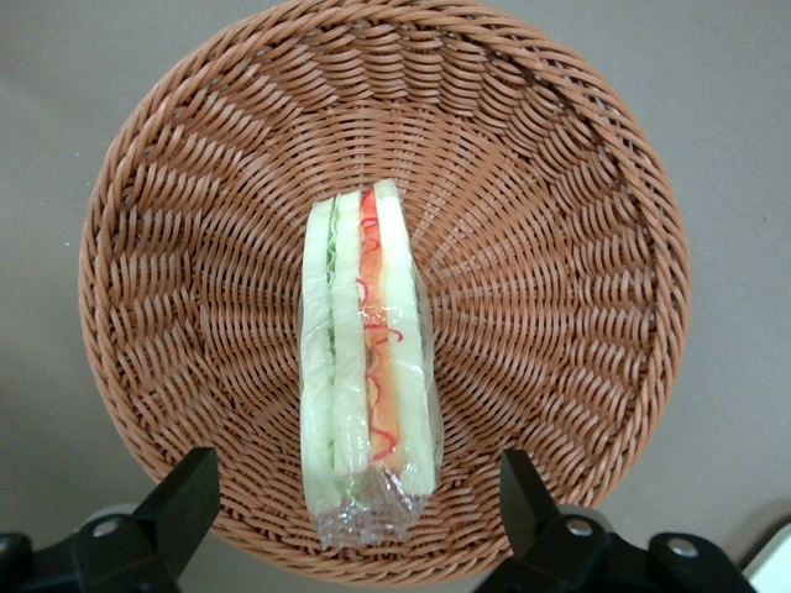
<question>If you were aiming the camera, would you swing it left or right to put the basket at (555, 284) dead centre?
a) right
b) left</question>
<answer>a)</answer>
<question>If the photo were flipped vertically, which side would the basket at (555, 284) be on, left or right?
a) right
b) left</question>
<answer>a)</answer>
